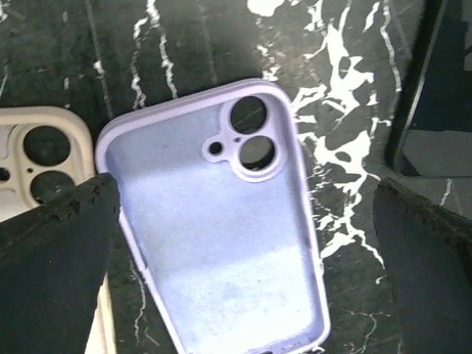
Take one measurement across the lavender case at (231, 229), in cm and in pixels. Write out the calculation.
Real size ≈ 7.9 cm
Endpoints: (134, 258), (310, 207)
Size in pixels = √((310 − 134)² + (258 − 207)²) = 183 px
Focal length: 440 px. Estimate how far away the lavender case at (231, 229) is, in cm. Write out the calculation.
Distance = focal length × real size / size in pixels = 440 × 7.9 / 183 = 19.0 cm
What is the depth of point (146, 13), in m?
0.153
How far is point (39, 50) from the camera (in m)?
0.148
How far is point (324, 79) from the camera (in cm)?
18.3
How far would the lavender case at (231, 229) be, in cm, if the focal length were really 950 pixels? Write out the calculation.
Distance = focal length × real size / size in pixels = 950 × 7.9 / 183 = 41.0 cm
